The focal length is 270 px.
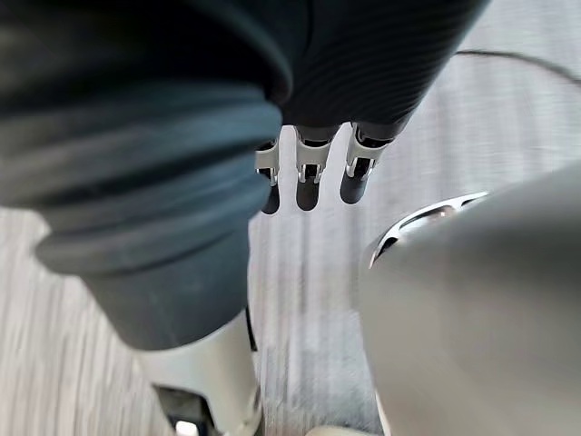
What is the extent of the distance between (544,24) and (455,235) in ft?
1.95

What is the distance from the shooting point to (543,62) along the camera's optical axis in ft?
1.54

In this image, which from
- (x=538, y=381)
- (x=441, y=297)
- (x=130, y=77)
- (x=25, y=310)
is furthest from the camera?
(x=25, y=310)

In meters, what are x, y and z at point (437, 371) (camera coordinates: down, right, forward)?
(0.080, 0.086, 0.156)

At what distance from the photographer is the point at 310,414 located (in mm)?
560

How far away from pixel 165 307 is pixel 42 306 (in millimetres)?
1377

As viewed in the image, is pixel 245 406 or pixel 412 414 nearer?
pixel 245 406

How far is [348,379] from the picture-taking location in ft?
1.76

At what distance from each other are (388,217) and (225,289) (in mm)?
525

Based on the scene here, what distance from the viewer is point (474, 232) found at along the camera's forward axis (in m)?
0.16

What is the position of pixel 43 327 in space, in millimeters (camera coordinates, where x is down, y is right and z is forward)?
(372, -917, 1035)

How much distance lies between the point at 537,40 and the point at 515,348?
0.62m

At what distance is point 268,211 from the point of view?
18.5 cm

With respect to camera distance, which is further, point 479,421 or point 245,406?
point 479,421

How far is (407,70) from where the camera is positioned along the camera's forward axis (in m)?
0.08

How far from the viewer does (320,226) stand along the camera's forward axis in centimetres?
60.3

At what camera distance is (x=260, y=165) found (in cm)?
14.9

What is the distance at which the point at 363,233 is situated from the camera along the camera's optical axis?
56.1 centimetres

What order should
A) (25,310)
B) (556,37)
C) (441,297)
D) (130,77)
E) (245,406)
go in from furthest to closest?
(25,310) → (556,37) → (441,297) → (245,406) → (130,77)

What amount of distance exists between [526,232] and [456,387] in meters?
0.09

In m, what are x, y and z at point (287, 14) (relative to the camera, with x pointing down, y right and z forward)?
(-0.037, 0.000, 0.047)

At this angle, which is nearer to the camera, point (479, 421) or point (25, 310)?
point (479, 421)

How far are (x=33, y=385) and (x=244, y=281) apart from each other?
1455 mm
